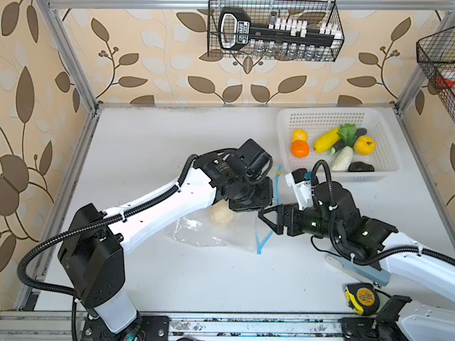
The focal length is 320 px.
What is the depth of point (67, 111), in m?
1.11
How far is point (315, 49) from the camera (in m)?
0.88
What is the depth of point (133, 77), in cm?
116.6
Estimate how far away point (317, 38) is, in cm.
83.9
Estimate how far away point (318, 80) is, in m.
1.18
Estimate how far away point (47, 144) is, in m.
0.99
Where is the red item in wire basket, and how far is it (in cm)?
(450, 78), 82.3 cm
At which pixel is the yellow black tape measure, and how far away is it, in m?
(362, 297), 0.778 m
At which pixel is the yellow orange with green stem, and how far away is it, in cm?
(365, 145), 104.2 cm
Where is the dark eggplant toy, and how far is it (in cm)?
(356, 166), 99.0 cm
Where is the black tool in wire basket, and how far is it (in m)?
(234, 37), 0.876 m
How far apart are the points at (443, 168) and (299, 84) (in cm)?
54.6
